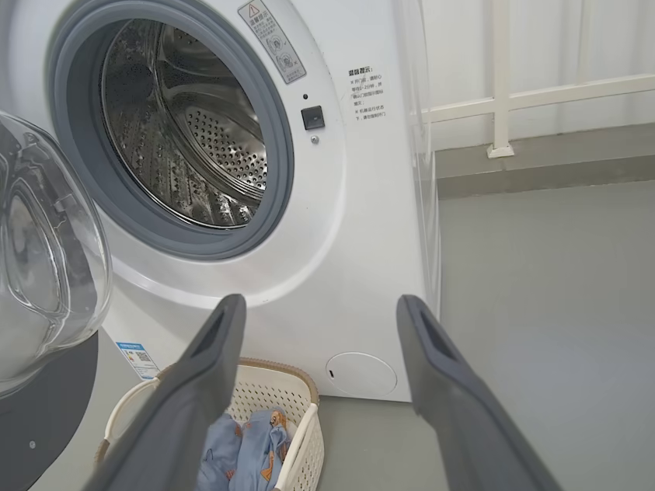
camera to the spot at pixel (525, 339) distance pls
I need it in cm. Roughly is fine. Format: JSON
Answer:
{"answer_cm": 63}
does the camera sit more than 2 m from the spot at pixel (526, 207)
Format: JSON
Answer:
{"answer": false}
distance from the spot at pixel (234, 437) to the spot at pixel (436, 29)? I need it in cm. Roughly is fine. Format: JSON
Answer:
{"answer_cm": 97}
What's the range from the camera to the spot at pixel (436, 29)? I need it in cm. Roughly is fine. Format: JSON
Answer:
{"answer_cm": 93}
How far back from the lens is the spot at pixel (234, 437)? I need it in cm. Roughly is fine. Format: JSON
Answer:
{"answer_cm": 48}
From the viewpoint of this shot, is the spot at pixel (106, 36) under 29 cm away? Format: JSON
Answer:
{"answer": false}
